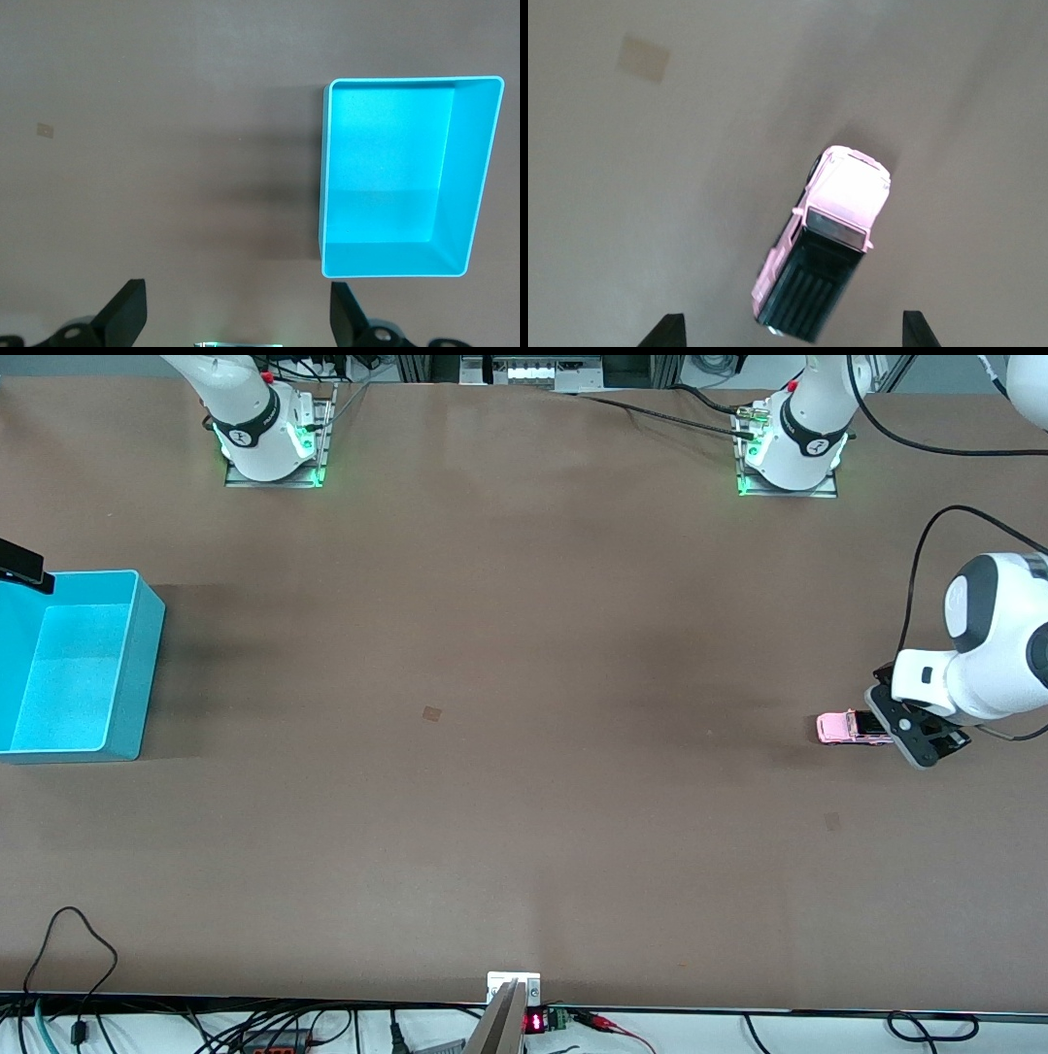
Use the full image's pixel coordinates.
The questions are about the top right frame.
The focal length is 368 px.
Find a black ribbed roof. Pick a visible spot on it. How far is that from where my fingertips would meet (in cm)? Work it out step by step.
Where the fingertips would meet: at (796, 320), depth ≈ 16.4 cm
Black ribbed roof: at (809, 286), depth ≈ 23.0 cm
Forward = object depth − fingertip depth = 23.0 − 16.4 = 6.6 cm
Right of the fingertips ≈ 0.4 cm
Down from the fingertips ≈ 0.4 cm
Distance = √(forward² + right² + down²) = √(6.6² + 0.4² + 0.4²) = 6.6 cm
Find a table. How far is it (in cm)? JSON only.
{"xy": [722, 120], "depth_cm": 24.7}
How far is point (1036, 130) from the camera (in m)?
0.262
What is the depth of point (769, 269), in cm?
25.5
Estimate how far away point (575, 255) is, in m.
0.261
